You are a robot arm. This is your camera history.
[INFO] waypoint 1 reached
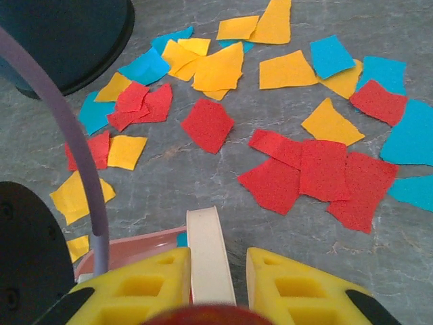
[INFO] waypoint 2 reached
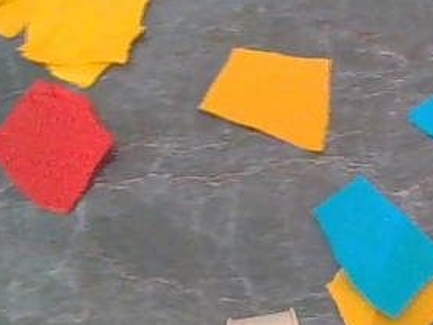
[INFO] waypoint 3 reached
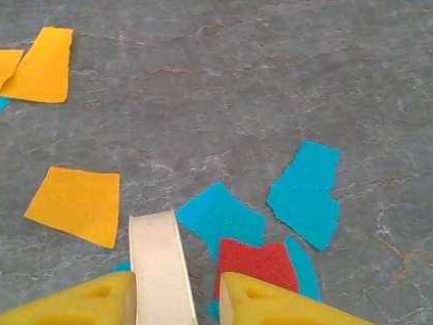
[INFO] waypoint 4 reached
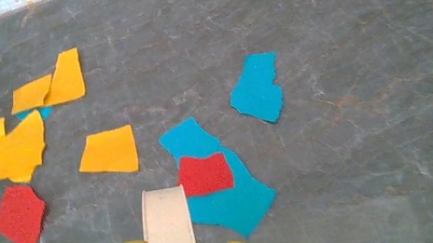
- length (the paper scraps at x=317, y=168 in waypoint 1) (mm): 59
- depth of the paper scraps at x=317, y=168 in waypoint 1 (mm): 251
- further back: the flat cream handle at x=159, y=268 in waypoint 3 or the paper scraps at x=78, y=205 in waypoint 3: paper scraps
